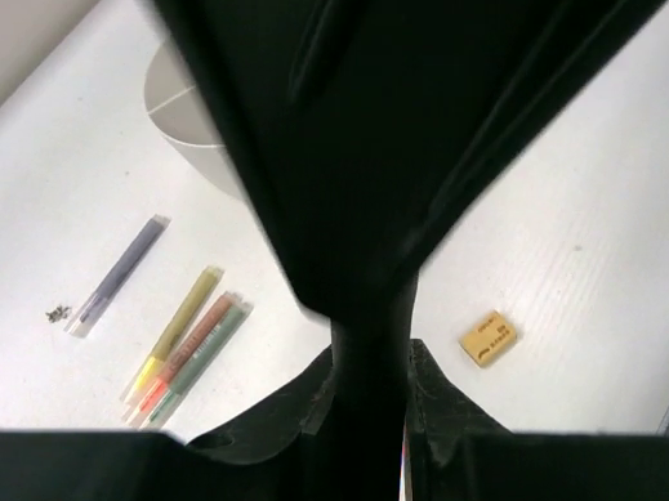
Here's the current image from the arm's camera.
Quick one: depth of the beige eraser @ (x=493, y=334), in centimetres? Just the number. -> 32.7
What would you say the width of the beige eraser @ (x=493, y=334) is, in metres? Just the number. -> 0.033
